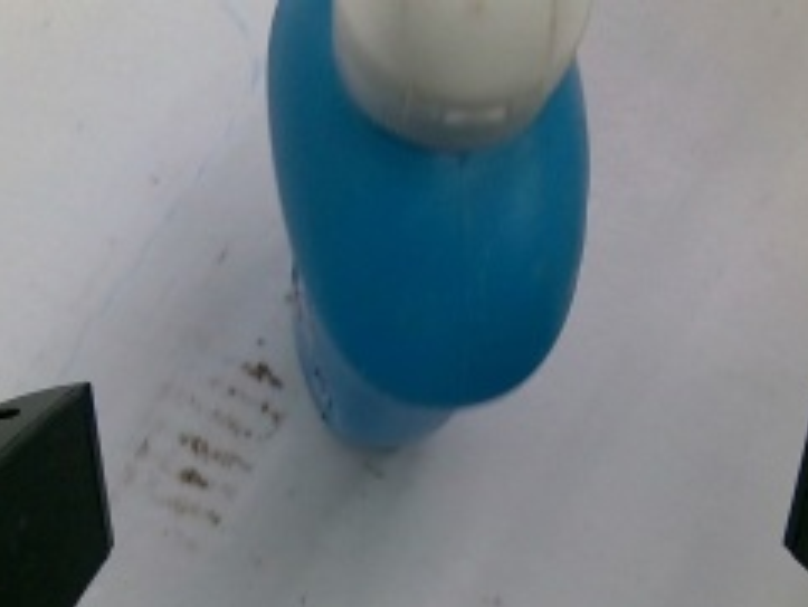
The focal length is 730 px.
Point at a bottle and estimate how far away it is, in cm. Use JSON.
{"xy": [424, 92], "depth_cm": 9.4}
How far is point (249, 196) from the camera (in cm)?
27.6
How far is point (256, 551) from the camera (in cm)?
26.2
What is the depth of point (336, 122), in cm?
11.0
